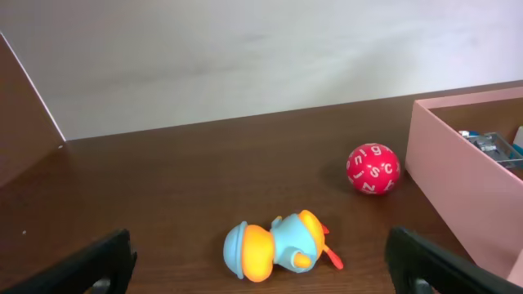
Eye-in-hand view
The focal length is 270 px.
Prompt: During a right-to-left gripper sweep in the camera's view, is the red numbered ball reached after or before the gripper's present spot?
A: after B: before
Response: B: before

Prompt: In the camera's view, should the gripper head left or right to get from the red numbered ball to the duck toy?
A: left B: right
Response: A: left

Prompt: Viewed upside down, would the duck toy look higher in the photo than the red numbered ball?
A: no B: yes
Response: B: yes

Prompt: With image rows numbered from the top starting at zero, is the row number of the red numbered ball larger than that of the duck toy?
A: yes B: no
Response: B: no

